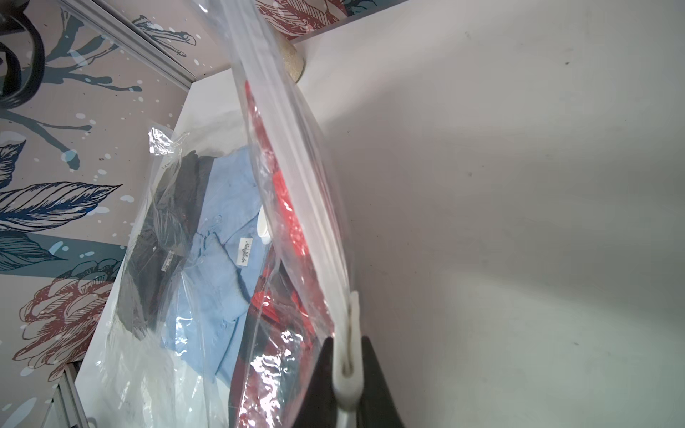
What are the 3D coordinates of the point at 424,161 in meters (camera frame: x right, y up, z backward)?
(0.079, 0.046, -0.229)

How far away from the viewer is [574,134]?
0.175 m

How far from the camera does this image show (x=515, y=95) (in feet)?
0.666

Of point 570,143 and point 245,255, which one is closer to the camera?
point 570,143

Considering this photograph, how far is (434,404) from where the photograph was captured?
0.175m

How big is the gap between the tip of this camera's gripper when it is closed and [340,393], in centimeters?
2.7

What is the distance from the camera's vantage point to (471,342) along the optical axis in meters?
0.173

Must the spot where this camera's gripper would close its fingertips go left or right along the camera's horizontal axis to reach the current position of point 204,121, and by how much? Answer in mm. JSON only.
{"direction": "left", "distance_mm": 292}

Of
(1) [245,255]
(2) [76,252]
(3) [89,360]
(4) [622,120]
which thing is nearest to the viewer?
(4) [622,120]

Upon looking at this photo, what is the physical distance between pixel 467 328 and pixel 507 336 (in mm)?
25

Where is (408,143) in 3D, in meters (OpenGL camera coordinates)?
(0.067, 0.065, -0.243)

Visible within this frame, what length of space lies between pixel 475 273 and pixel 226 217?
0.813 ft

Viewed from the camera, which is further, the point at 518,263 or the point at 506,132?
the point at 506,132

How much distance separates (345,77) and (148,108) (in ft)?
2.030

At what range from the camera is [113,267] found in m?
0.609

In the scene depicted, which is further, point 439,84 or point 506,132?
point 439,84

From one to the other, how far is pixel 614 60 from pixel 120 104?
870 millimetres

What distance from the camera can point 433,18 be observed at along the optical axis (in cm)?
27.0

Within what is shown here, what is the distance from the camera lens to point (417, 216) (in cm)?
21.8

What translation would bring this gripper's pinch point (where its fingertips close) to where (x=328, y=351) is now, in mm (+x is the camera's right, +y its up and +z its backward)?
(-5, 5, 10)

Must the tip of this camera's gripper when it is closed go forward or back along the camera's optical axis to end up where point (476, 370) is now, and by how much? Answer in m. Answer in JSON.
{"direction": "forward", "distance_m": 0.072}

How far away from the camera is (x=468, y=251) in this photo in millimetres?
189

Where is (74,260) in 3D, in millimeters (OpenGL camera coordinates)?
(-616, -105, -553)

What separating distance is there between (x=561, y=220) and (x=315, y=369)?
0.188 m

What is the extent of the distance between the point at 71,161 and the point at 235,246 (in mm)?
590

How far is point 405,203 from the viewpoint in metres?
0.227

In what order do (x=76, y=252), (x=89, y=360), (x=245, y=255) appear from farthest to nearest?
(x=76, y=252)
(x=89, y=360)
(x=245, y=255)
